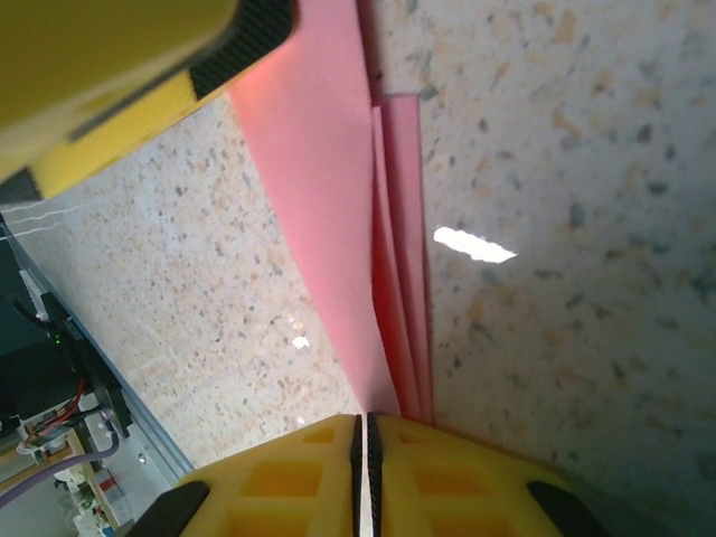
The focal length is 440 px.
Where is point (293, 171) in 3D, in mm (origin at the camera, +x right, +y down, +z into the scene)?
(-13, -20, 87)

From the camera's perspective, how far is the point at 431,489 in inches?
2.71

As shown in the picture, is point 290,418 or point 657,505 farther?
point 290,418

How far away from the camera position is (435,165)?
65 mm

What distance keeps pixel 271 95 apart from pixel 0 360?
0.44 metres

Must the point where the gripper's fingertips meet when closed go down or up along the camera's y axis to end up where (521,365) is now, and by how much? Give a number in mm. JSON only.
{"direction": "up", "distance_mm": 20}

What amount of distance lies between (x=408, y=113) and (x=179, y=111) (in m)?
0.04

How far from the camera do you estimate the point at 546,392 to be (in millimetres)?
65

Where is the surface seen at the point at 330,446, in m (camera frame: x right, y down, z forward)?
(-0.005, 0.029, 0.073)

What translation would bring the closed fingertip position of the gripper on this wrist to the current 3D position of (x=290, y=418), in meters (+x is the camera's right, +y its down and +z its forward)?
(-0.023, 0.011, 0.043)

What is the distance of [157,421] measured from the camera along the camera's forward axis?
1.003ft

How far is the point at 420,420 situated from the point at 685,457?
4.4 centimetres

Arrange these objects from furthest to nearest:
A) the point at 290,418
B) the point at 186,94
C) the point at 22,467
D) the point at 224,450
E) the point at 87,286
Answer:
the point at 22,467
the point at 87,286
the point at 224,450
the point at 290,418
the point at 186,94

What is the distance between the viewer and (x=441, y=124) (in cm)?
6.2

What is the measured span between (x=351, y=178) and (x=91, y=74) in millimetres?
49

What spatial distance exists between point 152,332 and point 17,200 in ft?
0.48

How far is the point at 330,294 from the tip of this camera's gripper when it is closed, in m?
0.03

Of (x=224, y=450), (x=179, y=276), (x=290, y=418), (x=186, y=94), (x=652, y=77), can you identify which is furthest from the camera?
(x=224, y=450)

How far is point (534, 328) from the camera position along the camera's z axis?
0.06 m

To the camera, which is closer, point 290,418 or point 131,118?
point 131,118

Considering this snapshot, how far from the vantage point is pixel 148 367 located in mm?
257

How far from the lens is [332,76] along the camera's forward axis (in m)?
0.07

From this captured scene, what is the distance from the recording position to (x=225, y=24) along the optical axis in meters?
0.04

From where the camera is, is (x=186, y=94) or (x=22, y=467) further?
(x=22, y=467)

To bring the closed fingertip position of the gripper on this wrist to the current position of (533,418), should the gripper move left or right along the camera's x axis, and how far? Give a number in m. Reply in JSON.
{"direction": "right", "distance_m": 0.026}

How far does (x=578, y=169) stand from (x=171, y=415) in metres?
0.27

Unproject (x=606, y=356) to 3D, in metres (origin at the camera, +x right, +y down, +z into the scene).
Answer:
(0.032, 0.011, 0.057)
